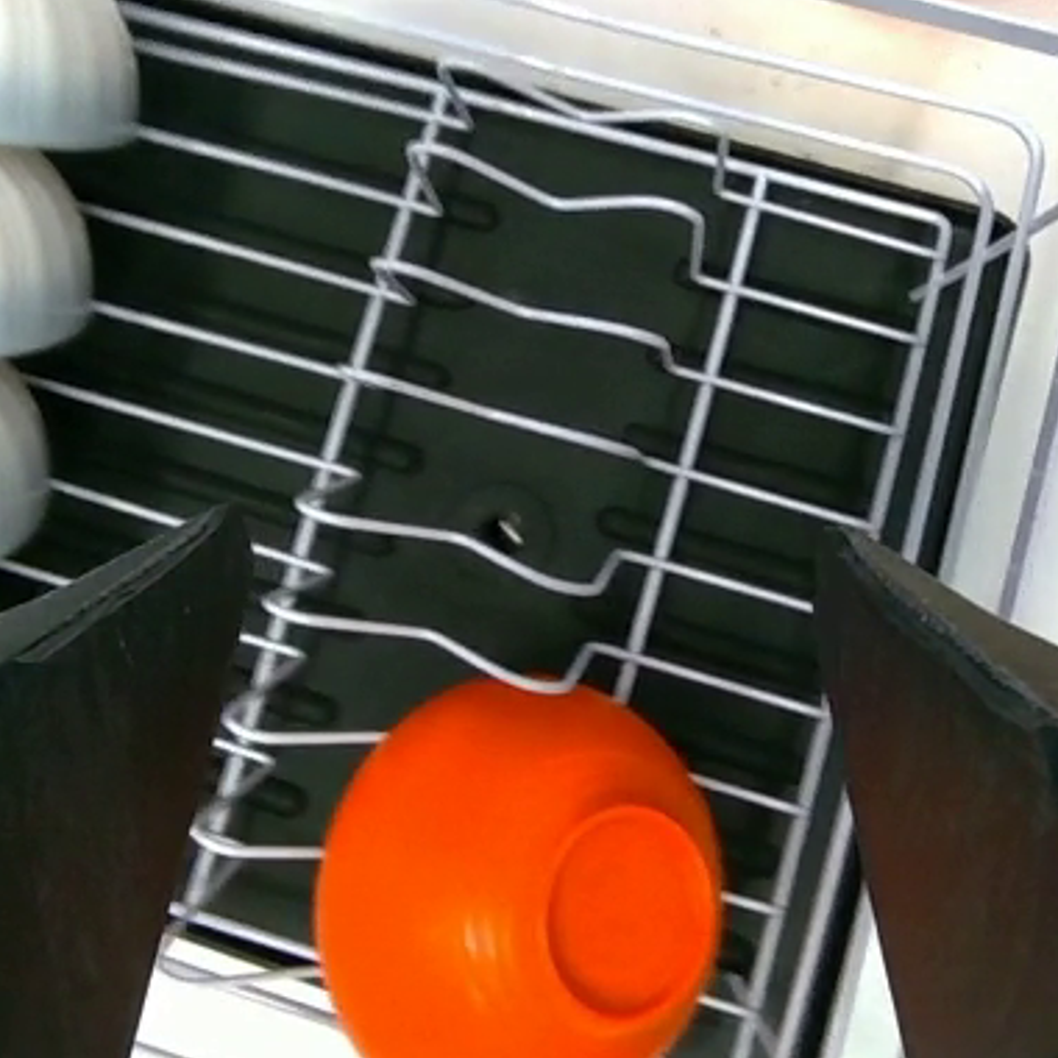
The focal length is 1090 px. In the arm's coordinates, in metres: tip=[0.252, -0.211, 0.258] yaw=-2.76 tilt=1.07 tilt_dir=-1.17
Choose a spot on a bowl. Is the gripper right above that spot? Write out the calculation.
Bowl: pixel (516, 883)
Going straight down, the gripper lands at: (584, 599)
Gap right in the picture ≈ -0.009 m
Gap up in the picture ≈ -0.066 m
Picture right, in the arm's axes = (cos(yaw), sin(yaw)) = (cos(-2.76), sin(-2.76)) = (-0.928, -0.372)
Picture up, in the arm's axes = (-sin(yaw), cos(yaw)) = (0.372, -0.928)
Move = gap right * picture right + gap up * picture up = -0.009 * (-0.928, -0.372) + (-0.066) * (0.372, -0.928) = (-0.016, 0.065) m
Goal = tip + move = (0.252, -0.211) + (-0.016, 0.065) = (0.236, -0.146) m
Length of the move = sqrt((-0.016)^2 + 0.065^2) = 0.067 m
Lined up (within 0.02 m)? 0.067 >= 0.02, so no
